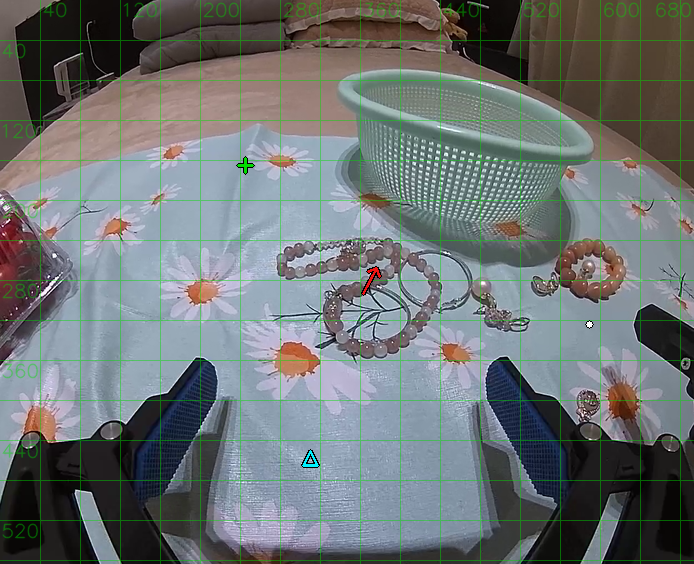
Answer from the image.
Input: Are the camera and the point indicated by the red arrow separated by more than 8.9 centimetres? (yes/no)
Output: yes
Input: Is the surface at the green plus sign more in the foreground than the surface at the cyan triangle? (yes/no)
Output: no
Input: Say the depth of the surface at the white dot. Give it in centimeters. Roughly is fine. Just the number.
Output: 16
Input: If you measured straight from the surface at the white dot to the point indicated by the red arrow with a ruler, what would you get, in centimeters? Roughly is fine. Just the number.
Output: 14
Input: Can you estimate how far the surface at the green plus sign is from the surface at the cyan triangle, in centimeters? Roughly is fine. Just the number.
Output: 23
